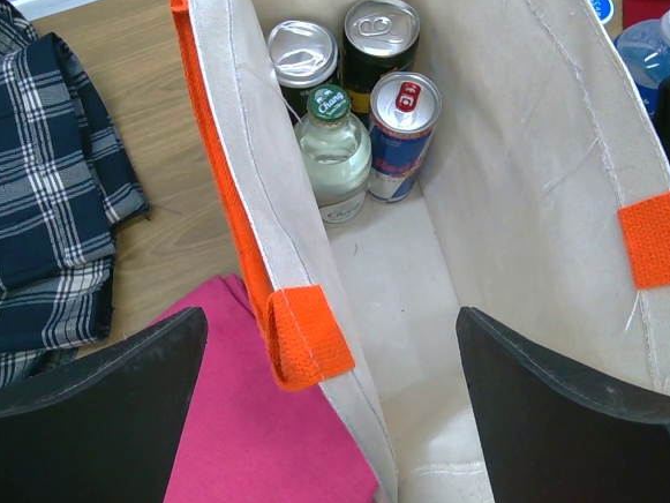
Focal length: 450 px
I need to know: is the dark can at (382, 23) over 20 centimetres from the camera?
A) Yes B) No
A

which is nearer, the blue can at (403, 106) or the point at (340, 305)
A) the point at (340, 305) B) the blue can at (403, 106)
A

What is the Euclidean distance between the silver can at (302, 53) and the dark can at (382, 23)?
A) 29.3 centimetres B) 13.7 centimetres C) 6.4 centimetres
C

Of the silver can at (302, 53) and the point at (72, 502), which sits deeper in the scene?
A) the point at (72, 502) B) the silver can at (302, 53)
B

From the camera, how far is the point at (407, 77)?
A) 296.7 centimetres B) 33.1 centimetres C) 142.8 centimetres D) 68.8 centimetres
B

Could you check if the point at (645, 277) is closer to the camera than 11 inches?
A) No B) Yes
B

